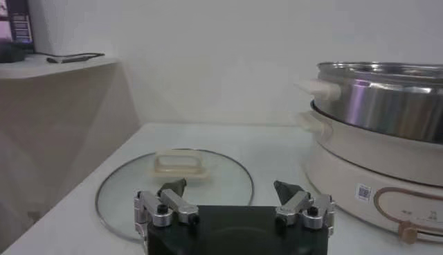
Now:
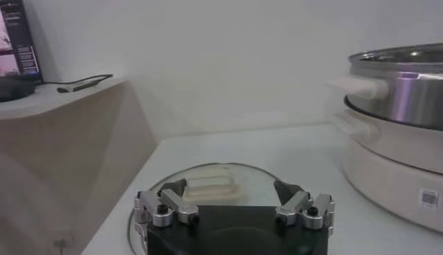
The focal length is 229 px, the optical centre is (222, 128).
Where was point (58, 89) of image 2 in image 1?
[48, 59]
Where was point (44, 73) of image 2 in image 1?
[36, 44]
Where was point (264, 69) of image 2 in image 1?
[250, 68]
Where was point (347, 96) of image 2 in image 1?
[313, 100]
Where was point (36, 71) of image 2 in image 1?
[28, 41]
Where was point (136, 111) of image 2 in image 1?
[124, 92]
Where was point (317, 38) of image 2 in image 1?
[302, 45]
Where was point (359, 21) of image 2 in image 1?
[342, 34]
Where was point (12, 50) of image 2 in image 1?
[8, 17]
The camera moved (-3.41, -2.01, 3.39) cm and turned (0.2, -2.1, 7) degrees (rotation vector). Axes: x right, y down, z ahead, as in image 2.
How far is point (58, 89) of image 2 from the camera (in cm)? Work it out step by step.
In image 1: (48, 59)
Lens distortion: small
With the camera's turn undone = (48, 59) rotated by (-0.2, 2.1, -7) degrees = (54, 82)
Shift in y = 82 - 89 = -7 px, too small to triangulate
Depth ≈ 45.4 cm
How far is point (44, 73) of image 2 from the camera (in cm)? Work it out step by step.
In image 1: (36, 44)
Lens distortion: small
With the camera's turn undone = (36, 44) rotated by (-0.2, 2.1, -7) degrees = (41, 69)
Shift in y = 69 - 73 = -4 px, too small to triangulate
Depth ≈ 67.7 cm
